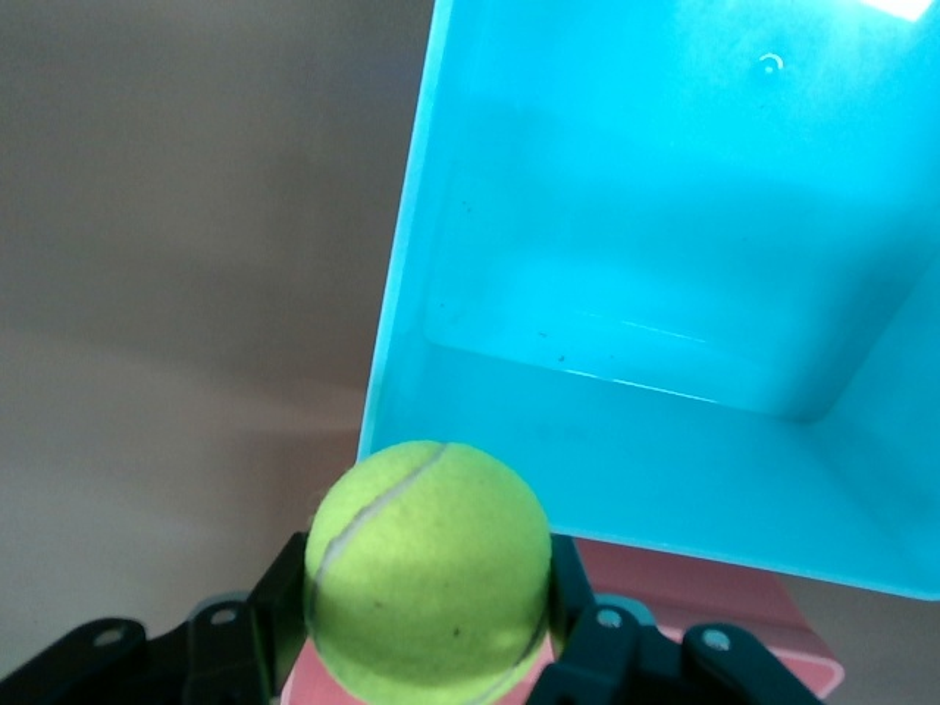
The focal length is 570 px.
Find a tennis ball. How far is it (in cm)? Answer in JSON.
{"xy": [429, 542], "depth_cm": 12.5}
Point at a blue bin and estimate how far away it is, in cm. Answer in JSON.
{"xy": [664, 293], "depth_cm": 27.2}
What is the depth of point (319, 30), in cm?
21.4
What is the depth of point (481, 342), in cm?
28.8
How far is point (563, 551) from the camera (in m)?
0.142
